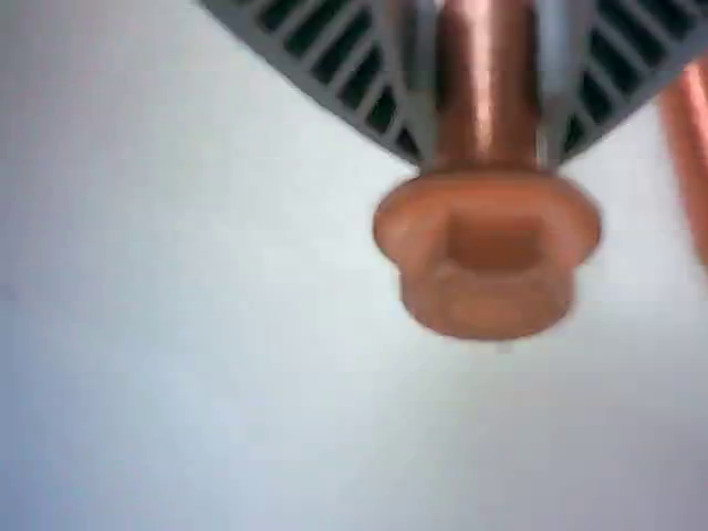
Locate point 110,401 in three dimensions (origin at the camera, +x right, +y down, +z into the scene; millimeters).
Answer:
(-93, 52, 191)

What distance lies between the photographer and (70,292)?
0.574 feet

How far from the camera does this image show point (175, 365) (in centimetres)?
18.9

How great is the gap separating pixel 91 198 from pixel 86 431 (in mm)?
93

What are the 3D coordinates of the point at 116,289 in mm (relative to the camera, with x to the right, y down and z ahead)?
(-83, 8, 176)

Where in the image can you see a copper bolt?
(487, 253)

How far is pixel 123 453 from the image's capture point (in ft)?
0.66

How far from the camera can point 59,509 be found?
0.20m

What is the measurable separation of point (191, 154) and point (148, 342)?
0.235 ft

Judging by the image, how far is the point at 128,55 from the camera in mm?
152

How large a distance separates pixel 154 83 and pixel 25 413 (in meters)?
0.13

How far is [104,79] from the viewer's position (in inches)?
6.04

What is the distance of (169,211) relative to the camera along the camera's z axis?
0.554 feet

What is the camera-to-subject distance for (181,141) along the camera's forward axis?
0.16 meters

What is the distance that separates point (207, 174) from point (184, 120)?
0.059 ft
